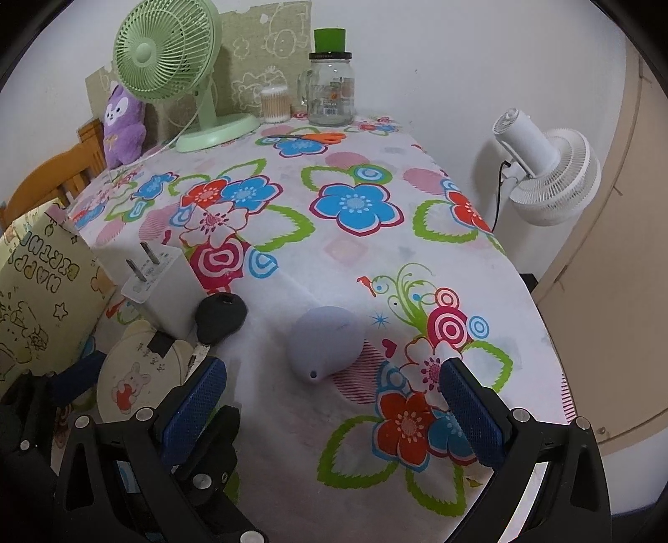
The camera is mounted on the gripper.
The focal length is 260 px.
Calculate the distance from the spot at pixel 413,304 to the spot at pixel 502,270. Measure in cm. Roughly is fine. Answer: About 9 centimeters, straight-line.
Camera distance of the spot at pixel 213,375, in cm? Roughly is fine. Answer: Depth: 10 centimeters.
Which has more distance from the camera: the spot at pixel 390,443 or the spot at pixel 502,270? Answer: The spot at pixel 502,270 is deeper.
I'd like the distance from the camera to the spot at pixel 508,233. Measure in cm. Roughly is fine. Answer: Its depth is about 79 centimeters.
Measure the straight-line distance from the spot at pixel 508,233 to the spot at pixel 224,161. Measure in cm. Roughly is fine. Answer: I get 95 centimeters.
